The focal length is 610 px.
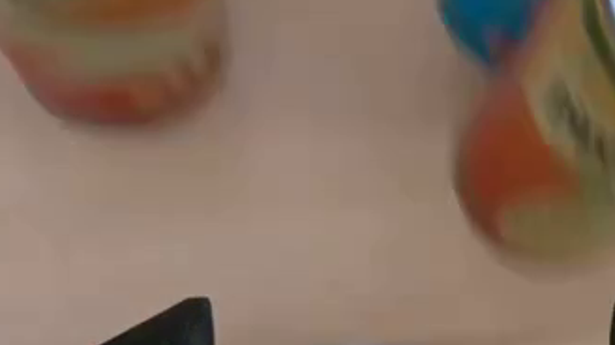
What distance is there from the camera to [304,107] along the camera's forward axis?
215mm

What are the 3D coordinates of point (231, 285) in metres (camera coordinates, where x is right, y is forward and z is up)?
(-0.023, 0.190, -0.035)

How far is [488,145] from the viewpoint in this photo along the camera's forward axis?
0.179m

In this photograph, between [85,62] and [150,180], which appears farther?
[150,180]

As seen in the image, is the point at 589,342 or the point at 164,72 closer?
the point at 164,72

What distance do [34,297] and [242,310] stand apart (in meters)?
0.061

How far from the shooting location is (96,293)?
0.186 meters

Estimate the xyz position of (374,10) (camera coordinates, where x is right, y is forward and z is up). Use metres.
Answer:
(0.026, 0.233, 0.061)

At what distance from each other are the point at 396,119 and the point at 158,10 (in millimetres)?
96

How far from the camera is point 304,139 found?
0.691 ft

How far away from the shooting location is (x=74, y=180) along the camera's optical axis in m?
0.199

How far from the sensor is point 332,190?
8.04 inches

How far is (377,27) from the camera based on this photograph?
23.0 centimetres

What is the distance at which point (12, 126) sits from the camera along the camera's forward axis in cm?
20.4

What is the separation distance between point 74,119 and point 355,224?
9.5 centimetres

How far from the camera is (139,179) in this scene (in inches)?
7.91

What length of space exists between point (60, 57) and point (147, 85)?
0.026 m

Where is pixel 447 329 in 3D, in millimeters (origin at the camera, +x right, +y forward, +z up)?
(45, 189, -50)

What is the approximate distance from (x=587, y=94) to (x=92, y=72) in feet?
0.402
